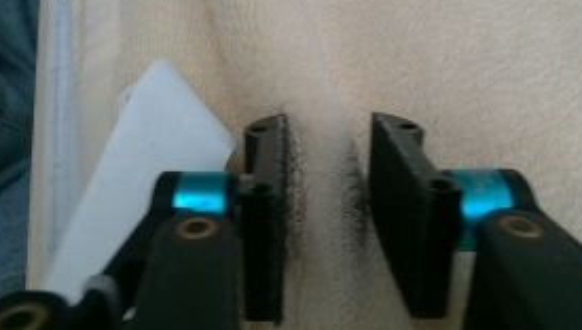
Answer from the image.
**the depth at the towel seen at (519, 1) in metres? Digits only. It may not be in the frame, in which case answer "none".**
0.156

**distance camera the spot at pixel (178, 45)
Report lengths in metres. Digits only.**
0.144

